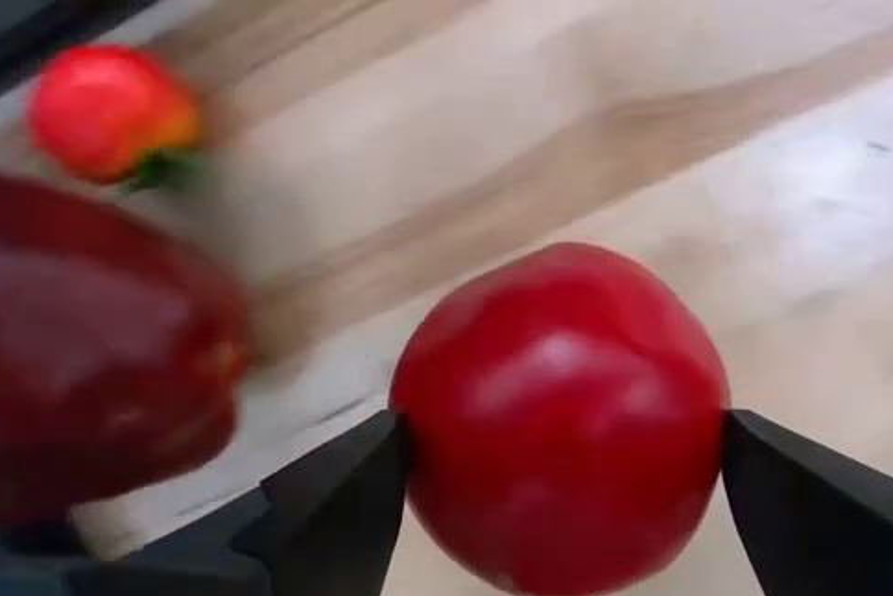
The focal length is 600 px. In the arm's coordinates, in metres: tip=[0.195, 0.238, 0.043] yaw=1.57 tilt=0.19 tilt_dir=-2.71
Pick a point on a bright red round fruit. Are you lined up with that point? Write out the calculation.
Bright red round fruit: pixel (558, 423)
Going straight down, the gripper lands at: (572, 441)
Offset right in the picture ≈ -0.003 m
Offset up in the picture ≈ 0.008 m
Picture right, in the arm's axes = (cos(yaw), sin(yaw)) = (cos(1.57), sin(1.57)) = (0.001, 1.000)
Picture up, in the arm's axes = (-sin(yaw), cos(yaw)) = (-1.000, 0.001)
Move = offset right · picture right + offset up · picture up = -0.003 · (0.001, 1.000) + 0.008 · (-1.000, 0.001) = (-0.008, -0.003) m
New position = tip + move = (0.195, 0.238) + (-0.008, -0.003) = (0.187, 0.235) m
Distance to move = √((-0.008)² + (-0.003)²) = 0.009 m
Lined up (within 0.02 m)? 0.009 < 0.02, so yes
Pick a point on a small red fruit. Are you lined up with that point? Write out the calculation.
Small red fruit: pixel (107, 111)
Going straight down, the gripper lands at: (572, 441)
Offset right in the picture ≈ -0.103 m
Offset up in the picture ≈ 0.065 m
Picture right, in the arm's axes = (cos(yaw), sin(yaw)) = (cos(1.57), sin(1.57)) = (0.001, 1.000)
Picture up, in the arm's axes = (-sin(yaw), cos(yaw)) = (-1.000, 0.001)
Move = offset right · picture right + offset up · picture up = -0.103 · (0.001, 1.000) + 0.065 · (-1.000, 0.001) = (-0.065, -0.103) m
New position = tip + move = (0.195, 0.238) + (-0.065, -0.103) = (0.130, 0.135) m
Distance to move = √((-0.065)² + (-0.103)²) = 0.122 m
Lined up (within 0.02 m)? 0.122 ≥ 0.02, so no
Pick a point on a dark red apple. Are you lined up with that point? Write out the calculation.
Dark red apple: pixel (59, 399)
Going straight down, the gripper lands at: (572, 441)
Offset right in the picture ≈ -0.096 m
Offset up in the picture ≈ 0.008 m
Picture right, in the arm's axes = (cos(yaw), sin(yaw)) = (cos(1.57), sin(1.57)) = (0.001, 1.000)
Picture up, in the arm's axes = (-sin(yaw), cos(yaw)) = (-1.000, 0.001)
Move = offset right · picture right + offset up · picture up = -0.096 · (0.001, 1.000) + 0.008 · (-1.000, 0.001) = (-0.008, -0.096) m
New position = tip + move = (0.195, 0.238) + (-0.008, -0.096) = (0.187, 0.142) m
Distance to move = √((-0.008)² + (-0.096)²) = 0.096 m
Lined up (within 0.02 m)? 0.096 ≥ 0.02, so no
